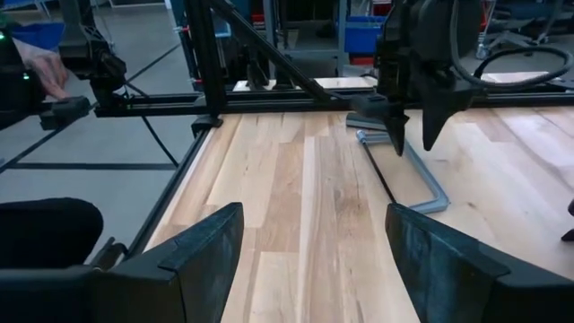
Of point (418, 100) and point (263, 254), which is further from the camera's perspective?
point (418, 100)

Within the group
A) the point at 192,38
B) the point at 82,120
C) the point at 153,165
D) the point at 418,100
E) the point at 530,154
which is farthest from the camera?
the point at 82,120

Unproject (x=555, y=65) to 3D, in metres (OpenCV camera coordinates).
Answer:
(2.738, -1.009, 2.953)

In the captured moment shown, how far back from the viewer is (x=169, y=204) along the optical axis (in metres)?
0.405

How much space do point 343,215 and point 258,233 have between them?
0.358ft

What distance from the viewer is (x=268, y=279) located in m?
0.303

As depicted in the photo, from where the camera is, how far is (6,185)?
186.4 centimetres

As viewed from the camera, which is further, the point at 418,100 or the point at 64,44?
the point at 64,44

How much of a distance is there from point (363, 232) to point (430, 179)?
0.137 m

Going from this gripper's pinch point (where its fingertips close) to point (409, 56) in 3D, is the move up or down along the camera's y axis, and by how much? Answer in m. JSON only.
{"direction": "up", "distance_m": 0.152}

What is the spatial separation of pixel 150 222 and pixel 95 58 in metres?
0.399

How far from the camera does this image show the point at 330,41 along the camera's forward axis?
9.162 feet

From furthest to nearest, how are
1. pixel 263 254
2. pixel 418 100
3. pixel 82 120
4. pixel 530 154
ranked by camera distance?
pixel 82 120 → pixel 530 154 → pixel 418 100 → pixel 263 254

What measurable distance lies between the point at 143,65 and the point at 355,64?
2.558 m

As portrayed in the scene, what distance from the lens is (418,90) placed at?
0.366 metres

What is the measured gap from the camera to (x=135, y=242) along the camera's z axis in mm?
351

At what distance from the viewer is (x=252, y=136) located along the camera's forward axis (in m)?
0.537

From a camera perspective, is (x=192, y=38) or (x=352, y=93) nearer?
(x=192, y=38)

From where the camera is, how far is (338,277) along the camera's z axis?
30.0 cm

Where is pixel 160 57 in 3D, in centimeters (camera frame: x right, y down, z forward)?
(-166.8, -137.0, 374.7)

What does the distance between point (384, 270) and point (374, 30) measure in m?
2.525

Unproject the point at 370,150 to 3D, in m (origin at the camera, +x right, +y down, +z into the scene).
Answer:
(0.136, -0.022, 0.479)

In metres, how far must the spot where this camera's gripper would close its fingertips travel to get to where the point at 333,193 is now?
0.299

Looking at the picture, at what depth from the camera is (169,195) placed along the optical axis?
16.54 inches

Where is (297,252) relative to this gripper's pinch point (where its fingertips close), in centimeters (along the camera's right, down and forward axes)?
(-0.1, 8.2, 21.8)

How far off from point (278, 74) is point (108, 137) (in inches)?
85.77

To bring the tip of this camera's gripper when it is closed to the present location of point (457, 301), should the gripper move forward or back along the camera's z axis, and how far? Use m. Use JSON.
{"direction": "back", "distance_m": 0.041}
